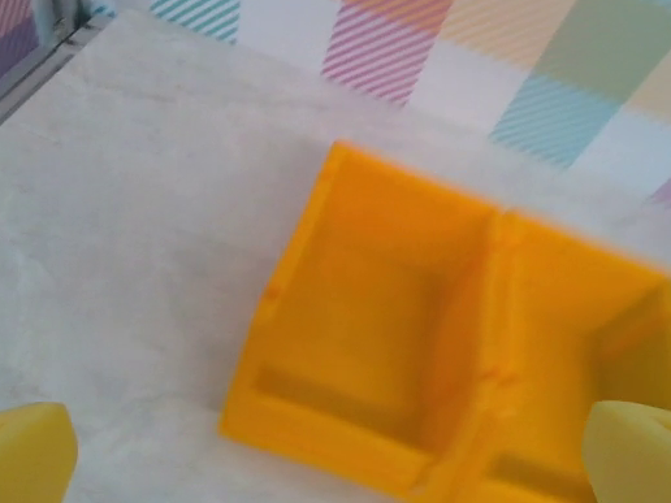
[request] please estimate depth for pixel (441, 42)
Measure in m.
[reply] 0.442
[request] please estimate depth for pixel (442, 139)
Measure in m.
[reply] 0.481
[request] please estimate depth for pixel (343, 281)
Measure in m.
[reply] 0.356
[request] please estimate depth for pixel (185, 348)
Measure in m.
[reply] 0.302
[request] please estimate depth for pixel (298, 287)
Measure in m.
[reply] 0.343
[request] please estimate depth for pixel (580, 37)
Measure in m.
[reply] 0.414
